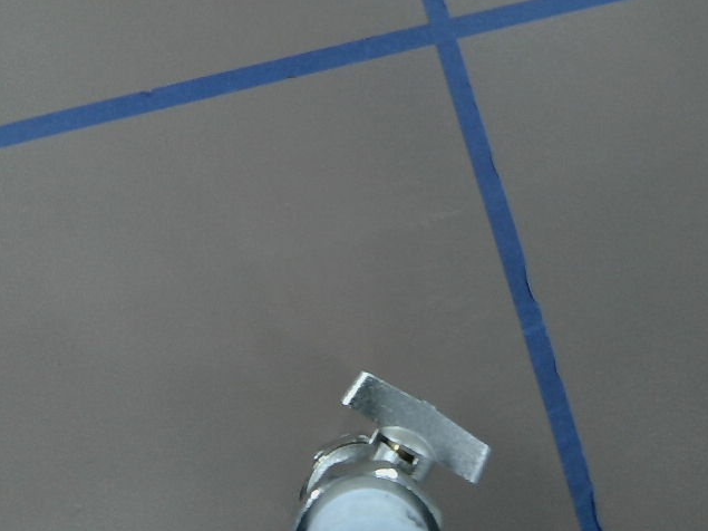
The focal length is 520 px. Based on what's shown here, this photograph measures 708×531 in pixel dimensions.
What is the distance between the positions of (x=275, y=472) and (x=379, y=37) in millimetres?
198

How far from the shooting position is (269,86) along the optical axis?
235 mm

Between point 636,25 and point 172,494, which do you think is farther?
point 636,25

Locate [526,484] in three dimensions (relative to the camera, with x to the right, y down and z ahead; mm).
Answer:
(75, 95, 224)

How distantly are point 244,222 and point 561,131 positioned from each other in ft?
0.487

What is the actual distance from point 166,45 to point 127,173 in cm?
6.2

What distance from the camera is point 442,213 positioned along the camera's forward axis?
9.04 inches

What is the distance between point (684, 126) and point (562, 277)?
0.090m

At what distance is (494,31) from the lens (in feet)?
0.793

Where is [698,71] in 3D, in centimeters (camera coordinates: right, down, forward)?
(16.0, -9.0, 23.9)

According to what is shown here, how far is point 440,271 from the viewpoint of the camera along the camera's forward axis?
0.227m

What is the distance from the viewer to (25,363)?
0.220 m

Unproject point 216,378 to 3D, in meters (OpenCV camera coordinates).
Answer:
(-0.058, 0.048, 0.220)

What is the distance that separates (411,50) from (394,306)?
0.386 ft

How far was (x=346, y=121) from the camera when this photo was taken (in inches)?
9.17

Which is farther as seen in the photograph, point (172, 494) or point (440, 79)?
point (440, 79)

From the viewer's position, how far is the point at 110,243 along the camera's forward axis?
0.225m

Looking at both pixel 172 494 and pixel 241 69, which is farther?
pixel 241 69

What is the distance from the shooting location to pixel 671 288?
0.228 metres

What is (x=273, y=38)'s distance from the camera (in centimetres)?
23.7

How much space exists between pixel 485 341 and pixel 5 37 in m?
0.256
